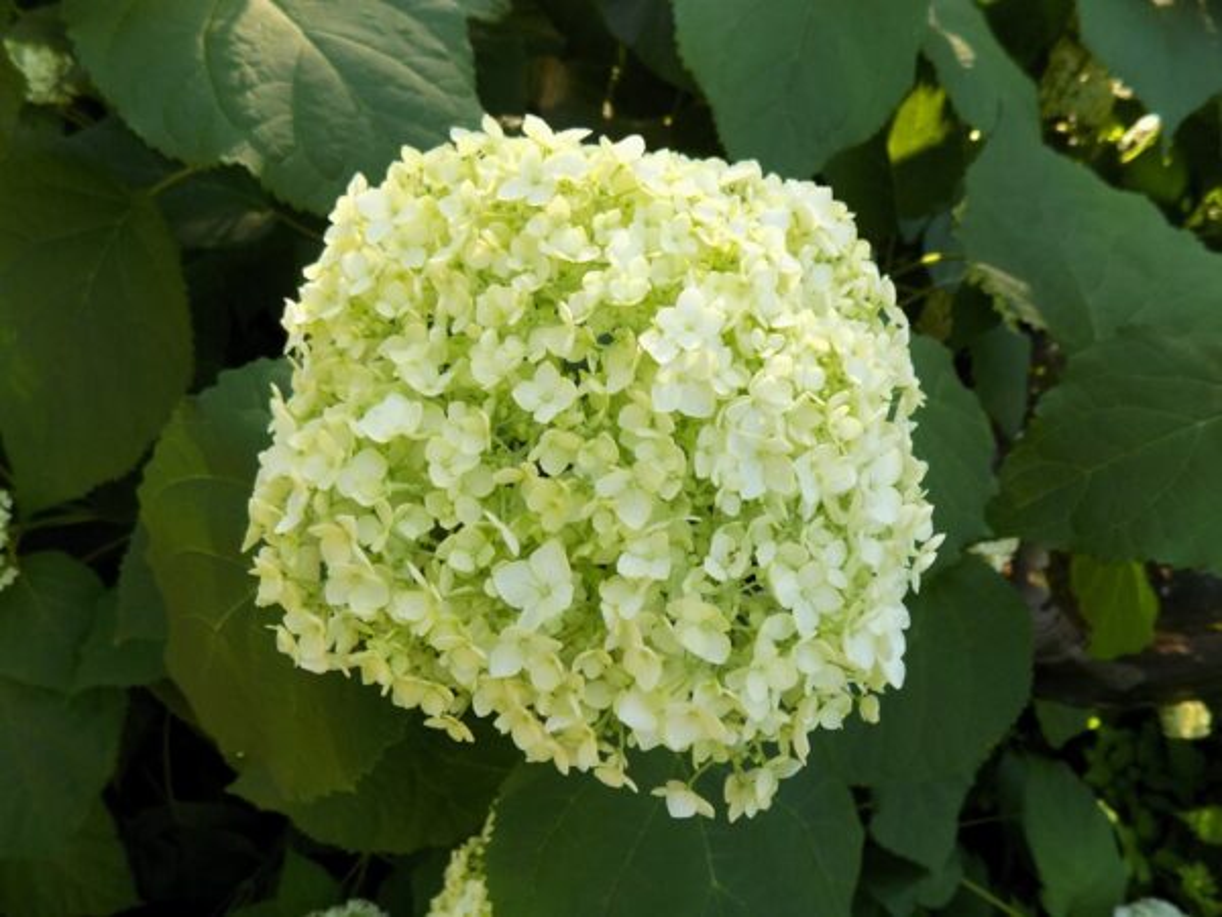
What's the range from the camera to the green leaf at column 227, row 614 (millimeters)? Format: JSON
Answer: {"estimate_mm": 530}
